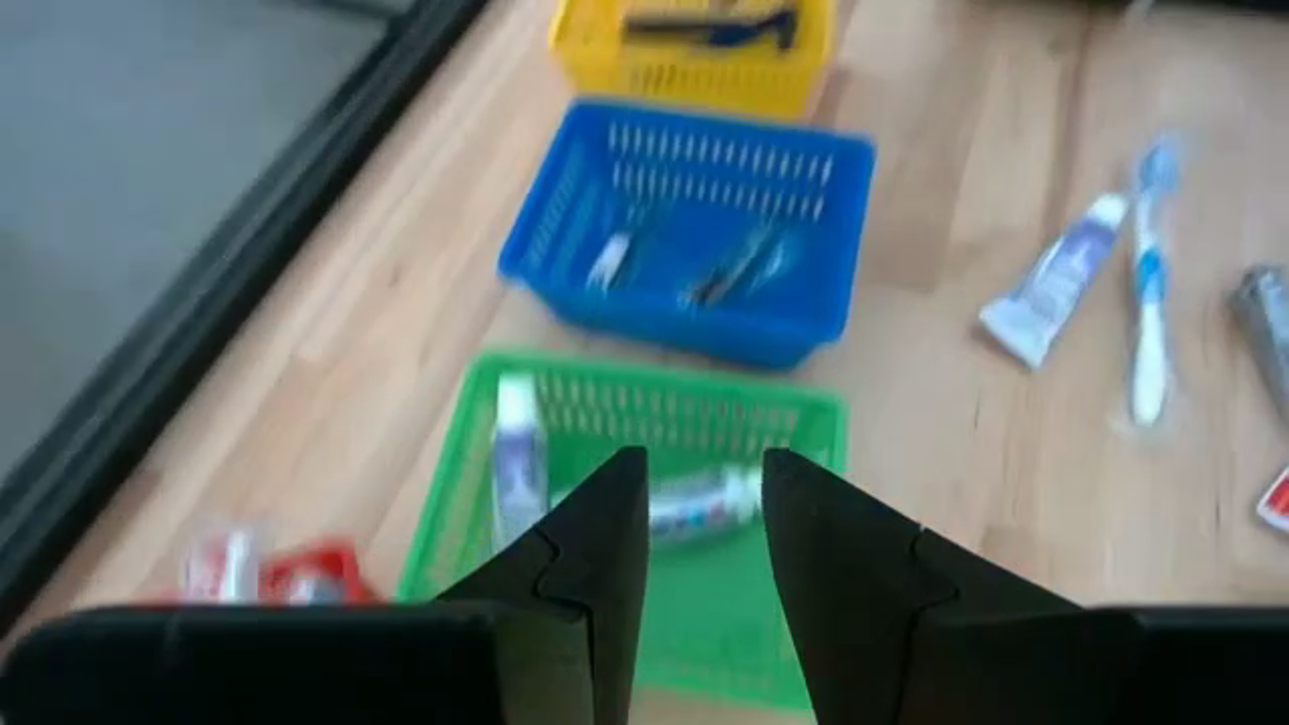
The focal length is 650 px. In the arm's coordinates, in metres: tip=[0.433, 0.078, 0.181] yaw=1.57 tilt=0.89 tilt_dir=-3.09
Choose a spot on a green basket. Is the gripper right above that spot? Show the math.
Green basket: at (695, 597)
Where the gripper would land: (708, 646)
Offset right in the picture ≈ -0.004 m
Offset up in the picture ≈ 0.019 m
Picture right, in the arm's axes = (cos(yaw), sin(yaw)) = (cos(1.57), sin(1.57)) = (0.001, 1.000)
Picture up, in the arm's axes = (-sin(yaw), cos(yaw)) = (-1.000, 0.001)
Move = offset right × picture right + offset up × picture up = -0.004 × (0.001, 1.000) + 0.019 × (-1.000, 0.001) = (-0.019, -0.004) m
Goal = tip + move = (0.433, 0.078) + (-0.019, -0.004) = (0.414, 0.074) m
Length of the move = √((-0.019)² + (-0.004)²) = 0.019 m
Lined up (within 0.02 m)? 0.019 < 0.02, so yes
